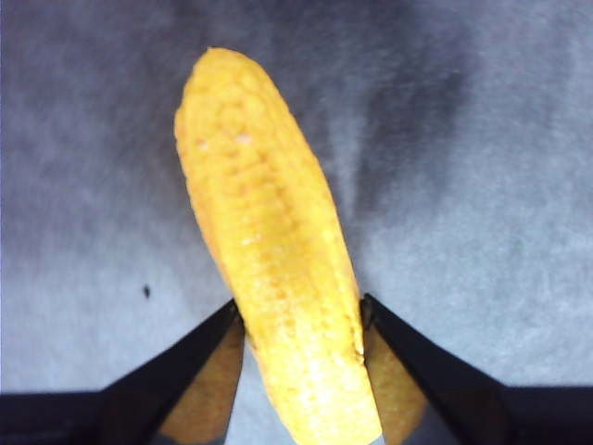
Tell me the distance from the viewpoint to the surface at x=139, y=350. Answer: Maybe 0.155 metres.
So how far away from us is the surface at x=117, y=90 in this picture? Answer: I'd estimate 0.123 metres.
In three-dimensional space, how far apart are the surface at x=94, y=122 and the surface at x=117, y=90? Answer: Just about 0.012 metres.
Based on this photo, what's the distance between the surface at x=279, y=259 and the surface at x=139, y=350? Answer: 0.082 metres or so.
Guess how far the surface at x=279, y=259 is from the lens. Answer: Around 0.107 metres.
what is distance of the surface at x=258, y=159 to the camera Answer: Maybe 0.101 metres.
